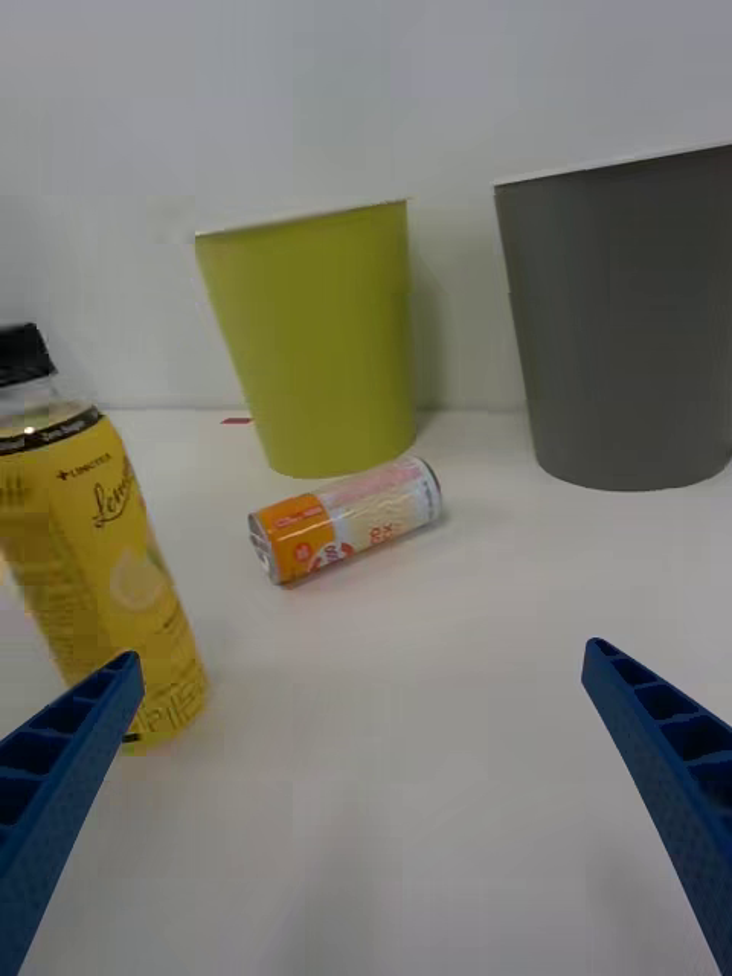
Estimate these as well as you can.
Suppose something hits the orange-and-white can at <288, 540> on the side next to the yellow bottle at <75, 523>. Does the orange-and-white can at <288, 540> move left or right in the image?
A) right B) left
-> A)
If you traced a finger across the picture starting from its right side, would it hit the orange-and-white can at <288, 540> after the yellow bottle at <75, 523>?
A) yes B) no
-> B)
